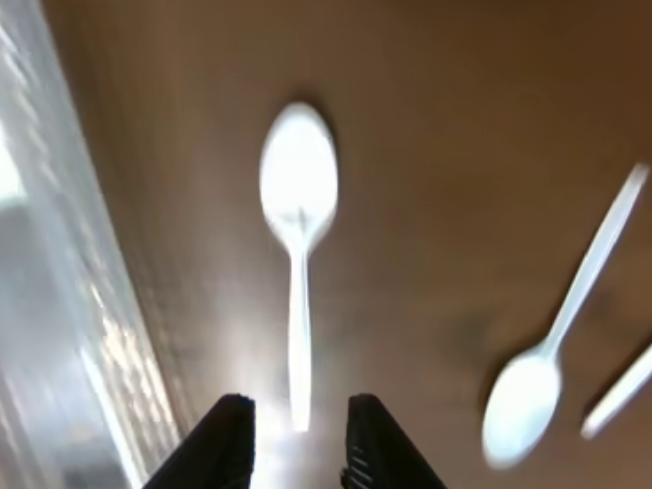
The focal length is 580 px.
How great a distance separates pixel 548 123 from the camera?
0.926ft

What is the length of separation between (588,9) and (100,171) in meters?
0.242

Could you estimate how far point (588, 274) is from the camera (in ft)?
1.000

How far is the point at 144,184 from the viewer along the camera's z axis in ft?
0.900

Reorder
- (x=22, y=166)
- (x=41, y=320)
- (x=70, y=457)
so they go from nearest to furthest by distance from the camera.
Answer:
1. (x=22, y=166)
2. (x=41, y=320)
3. (x=70, y=457)

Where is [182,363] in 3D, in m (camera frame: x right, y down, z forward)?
(-0.075, 0.062, 0.300)

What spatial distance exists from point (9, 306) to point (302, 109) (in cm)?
17.8

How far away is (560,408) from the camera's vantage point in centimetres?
32.4

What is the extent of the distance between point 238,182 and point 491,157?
0.124 meters

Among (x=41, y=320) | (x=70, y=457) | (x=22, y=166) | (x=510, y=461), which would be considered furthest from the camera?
(x=510, y=461)

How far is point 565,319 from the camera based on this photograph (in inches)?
12.22

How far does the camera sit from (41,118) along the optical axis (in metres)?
0.261

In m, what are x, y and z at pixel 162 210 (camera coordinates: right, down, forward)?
(-0.080, -0.017, 0.278)

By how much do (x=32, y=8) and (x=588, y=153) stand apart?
27.1cm

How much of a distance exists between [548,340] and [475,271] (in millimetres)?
57

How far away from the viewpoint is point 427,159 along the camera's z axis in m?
0.282

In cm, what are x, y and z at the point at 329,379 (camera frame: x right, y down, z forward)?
(0.2, 7.1, 30.9)

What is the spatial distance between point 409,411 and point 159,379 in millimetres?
135

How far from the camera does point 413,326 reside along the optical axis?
30.5cm

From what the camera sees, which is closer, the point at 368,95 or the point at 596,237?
the point at 368,95

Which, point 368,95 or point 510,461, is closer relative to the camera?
point 368,95

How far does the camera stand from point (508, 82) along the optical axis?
276 millimetres

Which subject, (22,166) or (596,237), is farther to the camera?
(596,237)
